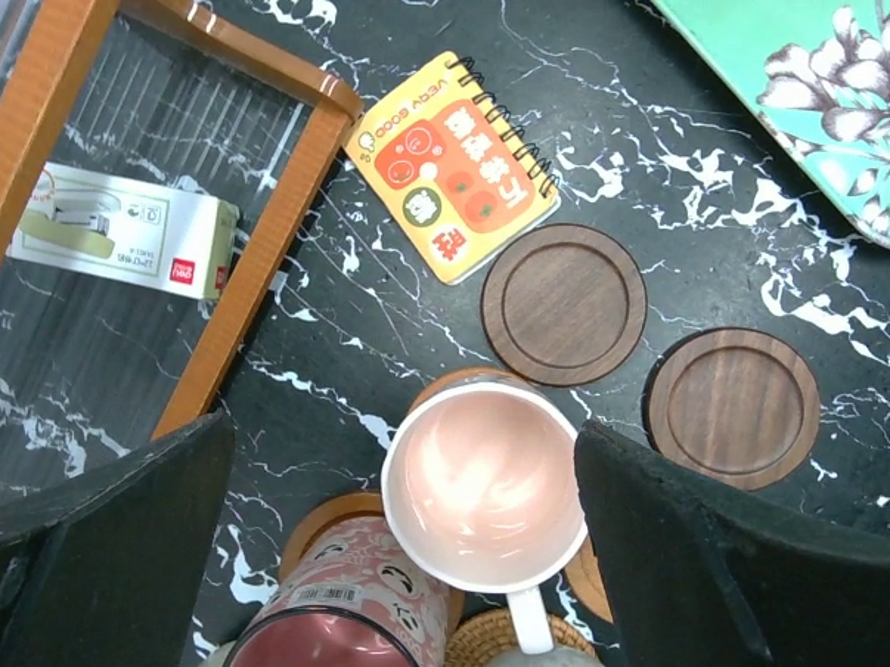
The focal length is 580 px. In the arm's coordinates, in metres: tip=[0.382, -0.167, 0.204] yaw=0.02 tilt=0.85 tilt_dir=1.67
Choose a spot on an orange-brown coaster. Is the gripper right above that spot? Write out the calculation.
Orange-brown coaster: at (734, 402)
Spot straight below the gripper: (425, 399)
Offset right in the image ≈ 0.161 m
Offset up in the image ≈ -0.007 m
Image right, in the arm's axes = (cos(yaw), sin(yaw)) = (cos(0.02), sin(0.02)) = (1.000, 0.020)
Image up, in the arm's axes = (-sin(yaw), cos(yaw)) = (-0.020, 1.000)
Move = offset right · image right + offset up · image up = 0.161 · (1.000, 0.020) + (-0.007) · (-0.020, 1.000) = (0.161, -0.004) m
Goal = tip + move = (0.382, -0.167) + (0.161, -0.004) = (0.543, -0.171) m
Length of the move = √(0.161² + (-0.004)²) = 0.161 m
Lined up (within 0.02 m)? 0.161 ≥ 0.02, so no
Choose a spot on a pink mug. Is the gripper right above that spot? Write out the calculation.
Pink mug: at (350, 635)
Spot straight below the gripper: (425, 399)
Offset right in the image ≈ -0.025 m
Offset up in the image ≈ -0.086 m
Image right, in the arm's axes = (cos(yaw), sin(yaw)) = (cos(0.02), sin(0.02)) = (1.000, 0.020)
Image up, in the arm's axes = (-sin(yaw), cos(yaw)) = (-0.020, 1.000)
Move = offset right · image right + offset up · image up = -0.025 · (1.000, 0.020) + (-0.086) · (-0.020, 1.000) = (-0.023, -0.086) m
Goal = tip + move = (0.382, -0.167) + (-0.023, -0.086) = (0.359, -0.253) m
Length of the move = √((-0.023)² + (-0.086)²) = 0.089 m
Lined up (within 0.02 m)? 0.089 ≥ 0.02, so no
